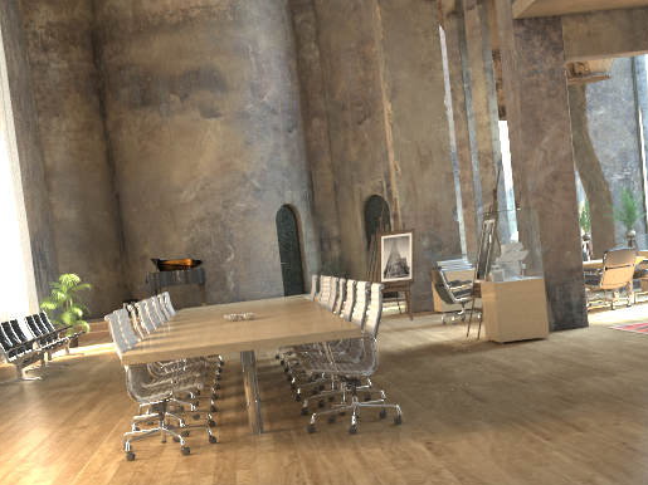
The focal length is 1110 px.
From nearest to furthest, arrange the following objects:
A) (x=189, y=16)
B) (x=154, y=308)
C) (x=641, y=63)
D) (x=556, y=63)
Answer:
(x=154, y=308) → (x=556, y=63) → (x=189, y=16) → (x=641, y=63)

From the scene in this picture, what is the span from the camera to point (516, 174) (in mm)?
14248

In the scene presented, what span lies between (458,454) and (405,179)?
14.4 metres

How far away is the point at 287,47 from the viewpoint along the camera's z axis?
28309mm

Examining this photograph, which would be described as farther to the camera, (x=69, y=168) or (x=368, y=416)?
(x=69, y=168)

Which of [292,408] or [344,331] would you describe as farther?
[292,408]

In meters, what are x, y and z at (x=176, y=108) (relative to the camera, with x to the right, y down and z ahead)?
(-3.50, -3.16, 26.90)

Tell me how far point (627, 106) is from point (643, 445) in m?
15.3

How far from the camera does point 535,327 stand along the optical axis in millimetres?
12814

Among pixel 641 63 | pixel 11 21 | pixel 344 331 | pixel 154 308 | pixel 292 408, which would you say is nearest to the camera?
pixel 344 331

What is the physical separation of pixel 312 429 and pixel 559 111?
7.25m

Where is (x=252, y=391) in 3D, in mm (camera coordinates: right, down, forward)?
(-534, 1109, 8166)

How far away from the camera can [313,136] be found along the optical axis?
95.2 feet

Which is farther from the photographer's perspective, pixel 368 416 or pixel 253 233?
pixel 253 233

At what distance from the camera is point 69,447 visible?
8.53 meters

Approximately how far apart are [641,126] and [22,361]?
818 inches

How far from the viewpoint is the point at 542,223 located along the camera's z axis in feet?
45.2

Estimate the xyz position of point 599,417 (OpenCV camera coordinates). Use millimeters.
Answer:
(1823, 1158, 7206)

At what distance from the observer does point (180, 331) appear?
9.45 m

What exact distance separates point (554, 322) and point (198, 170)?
1460 centimetres

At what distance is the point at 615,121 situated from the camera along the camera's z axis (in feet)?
67.2

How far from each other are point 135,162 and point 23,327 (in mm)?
7532

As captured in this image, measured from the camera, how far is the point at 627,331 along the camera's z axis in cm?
1272
